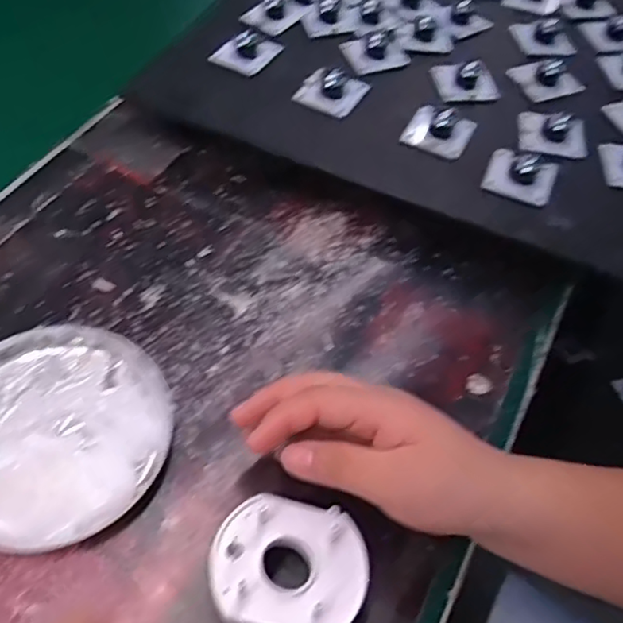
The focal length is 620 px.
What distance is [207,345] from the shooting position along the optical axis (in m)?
0.383

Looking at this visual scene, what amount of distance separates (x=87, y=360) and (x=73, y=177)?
0.166m

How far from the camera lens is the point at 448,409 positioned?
1.251 ft

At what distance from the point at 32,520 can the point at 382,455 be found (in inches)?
6.78

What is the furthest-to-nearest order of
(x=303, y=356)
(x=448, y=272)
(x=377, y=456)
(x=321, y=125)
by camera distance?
1. (x=321, y=125)
2. (x=448, y=272)
3. (x=303, y=356)
4. (x=377, y=456)

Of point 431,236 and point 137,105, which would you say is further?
point 137,105

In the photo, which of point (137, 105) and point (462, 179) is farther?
point (137, 105)

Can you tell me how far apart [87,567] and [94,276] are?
18.8 centimetres

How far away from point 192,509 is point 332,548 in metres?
0.078

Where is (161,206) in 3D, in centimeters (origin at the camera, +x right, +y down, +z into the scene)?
(-11.0, -7.7, 45.0)

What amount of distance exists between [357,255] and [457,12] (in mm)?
271

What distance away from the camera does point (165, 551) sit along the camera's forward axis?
0.305 meters

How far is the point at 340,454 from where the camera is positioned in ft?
0.922

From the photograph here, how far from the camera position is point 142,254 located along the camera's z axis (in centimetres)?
42.1

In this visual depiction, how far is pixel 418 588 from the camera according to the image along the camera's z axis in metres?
0.312

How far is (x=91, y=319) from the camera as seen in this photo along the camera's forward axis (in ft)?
1.262

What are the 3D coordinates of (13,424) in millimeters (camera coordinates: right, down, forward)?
(-168, 64, 334)

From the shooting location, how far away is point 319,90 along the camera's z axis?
48.7 cm

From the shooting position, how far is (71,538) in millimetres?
294

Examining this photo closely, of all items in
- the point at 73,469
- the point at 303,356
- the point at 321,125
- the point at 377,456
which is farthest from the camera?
the point at 321,125

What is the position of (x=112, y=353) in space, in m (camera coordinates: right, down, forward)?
(-0.120, 0.025, 0.364)

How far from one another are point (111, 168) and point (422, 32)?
28.8 centimetres
